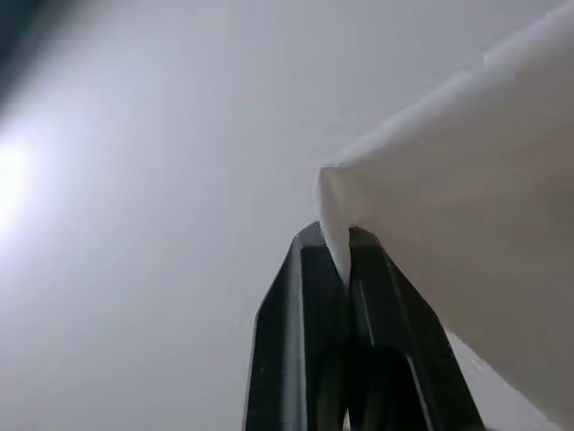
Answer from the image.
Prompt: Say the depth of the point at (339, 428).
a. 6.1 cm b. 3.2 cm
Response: a.

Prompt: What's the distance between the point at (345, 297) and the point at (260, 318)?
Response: 1.5 cm

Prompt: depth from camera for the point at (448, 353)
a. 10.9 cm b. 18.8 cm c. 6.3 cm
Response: c.

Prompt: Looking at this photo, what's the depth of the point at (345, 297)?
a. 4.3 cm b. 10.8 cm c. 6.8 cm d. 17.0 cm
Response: c.

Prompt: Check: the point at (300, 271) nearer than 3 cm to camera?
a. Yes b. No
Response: b.

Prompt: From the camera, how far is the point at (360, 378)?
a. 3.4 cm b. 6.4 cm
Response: b.

